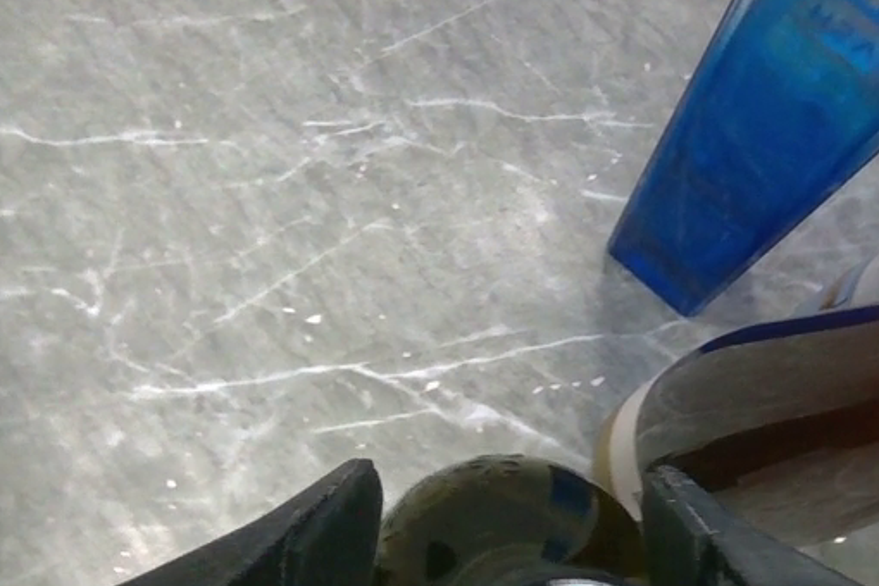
Q: Picture a shutter sliding down over the image from the top. Which gets covered first: the wine bottle at (840, 412) or the blue bottle at (840, 50)?
A: the blue bottle
Q: To nudge the wine bottle at (840, 412) with the gripper, which way should the gripper head, right or left, from the camera's view?
A: right
